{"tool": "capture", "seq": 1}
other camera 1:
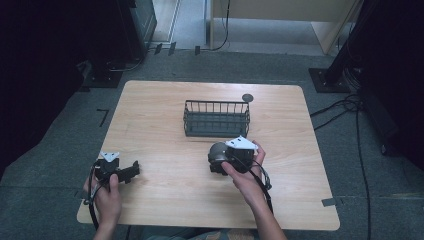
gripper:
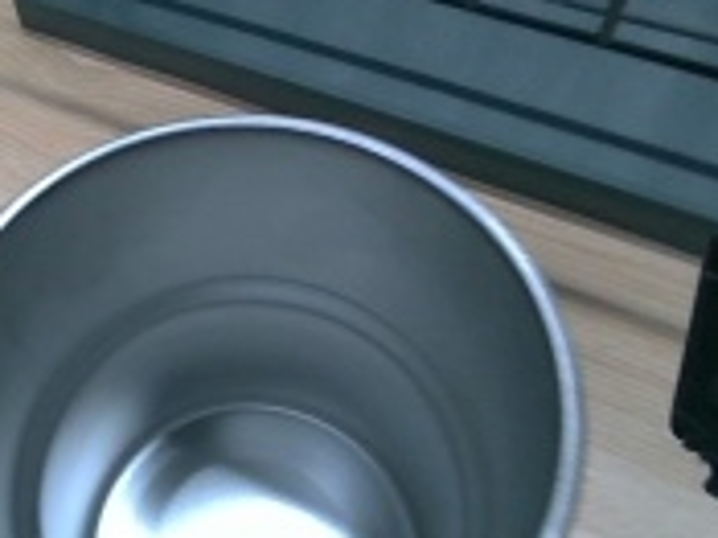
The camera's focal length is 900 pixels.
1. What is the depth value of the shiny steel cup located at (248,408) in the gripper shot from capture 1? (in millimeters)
171 millimetres.
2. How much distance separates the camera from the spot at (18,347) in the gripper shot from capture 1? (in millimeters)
125 millimetres.
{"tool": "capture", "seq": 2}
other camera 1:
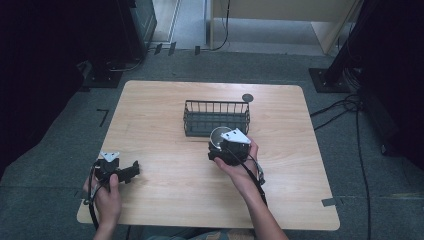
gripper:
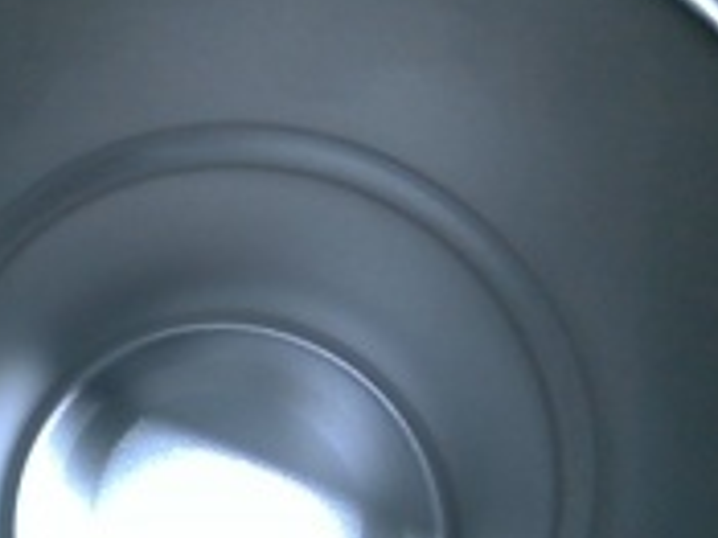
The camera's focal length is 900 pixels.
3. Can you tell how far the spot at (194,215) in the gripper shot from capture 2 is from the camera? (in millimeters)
98 millimetres.
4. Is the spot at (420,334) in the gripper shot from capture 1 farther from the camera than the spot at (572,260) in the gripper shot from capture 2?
Yes.
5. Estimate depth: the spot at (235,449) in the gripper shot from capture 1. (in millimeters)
171 millimetres.
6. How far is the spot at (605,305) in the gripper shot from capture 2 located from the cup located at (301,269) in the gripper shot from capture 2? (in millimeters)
35 millimetres.
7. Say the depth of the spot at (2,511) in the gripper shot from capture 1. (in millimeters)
122 millimetres.
